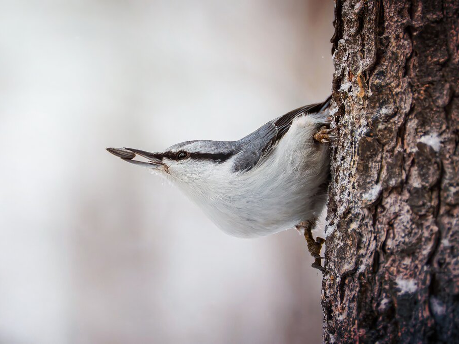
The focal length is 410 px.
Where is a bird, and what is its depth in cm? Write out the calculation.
Pixel: (255, 174)
Endpoints: (110, 152), (328, 173)
Span in the image = √((328 - 110)² + (173 - 152)²) = 219 px
Physical span ≈ 10.5 cm
Distance = focal length × physical span / span in the image = 410 × 10.5 / 219 = 19.7 cm
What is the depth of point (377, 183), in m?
0.145
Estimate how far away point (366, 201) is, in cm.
14.8
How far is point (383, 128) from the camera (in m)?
0.145
